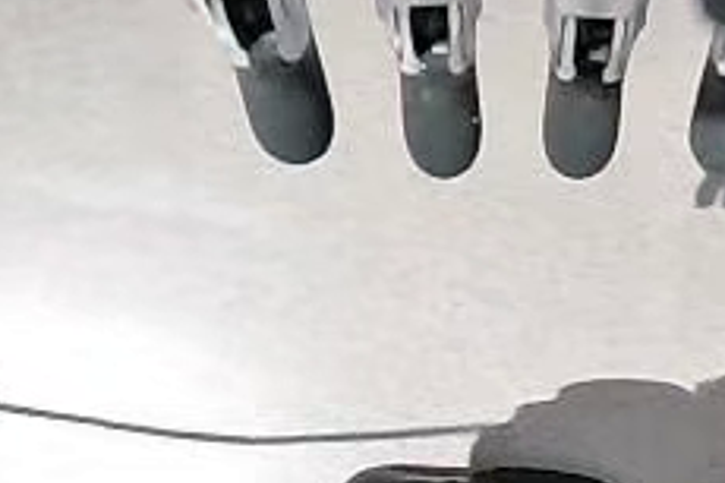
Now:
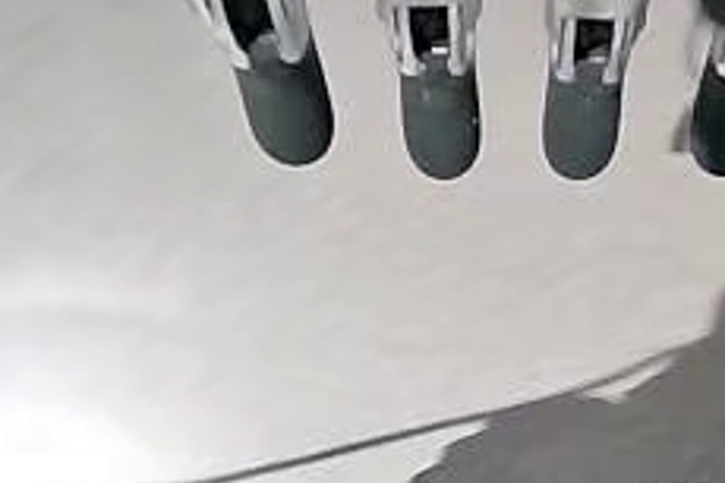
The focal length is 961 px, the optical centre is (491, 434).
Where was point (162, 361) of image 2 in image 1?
[239, 296]
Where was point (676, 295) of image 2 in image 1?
out of view
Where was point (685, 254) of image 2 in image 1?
out of view
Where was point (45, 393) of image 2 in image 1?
[125, 315]
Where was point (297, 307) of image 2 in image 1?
[374, 259]
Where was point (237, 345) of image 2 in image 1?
[313, 289]
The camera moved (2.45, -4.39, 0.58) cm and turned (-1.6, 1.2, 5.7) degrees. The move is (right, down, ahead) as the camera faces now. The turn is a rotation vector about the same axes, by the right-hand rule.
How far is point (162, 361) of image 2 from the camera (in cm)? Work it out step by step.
Same point in image 1: (239, 296)
Lens distortion: small
With the camera's turn undone = (239, 296) rotated by (1.6, -1.2, -5.7) degrees = (202, 295)
Shift in y = 295 - 361 = -66 px
Pixels from centre = 295 - 434 = -139 px
Depth = (focal length * move down - pixels from centre * move ahead) / shift = (961 * (-4.39) - (-139) * 0.58) / (-66) = (-4218.79 - (-80.62)) / (-66) = -4138.17 / (-66) = 62.7 cm
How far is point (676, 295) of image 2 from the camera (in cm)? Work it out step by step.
Same point in image 1: out of view, so can't triangulate
Depth by eye ≈ 69.6 cm
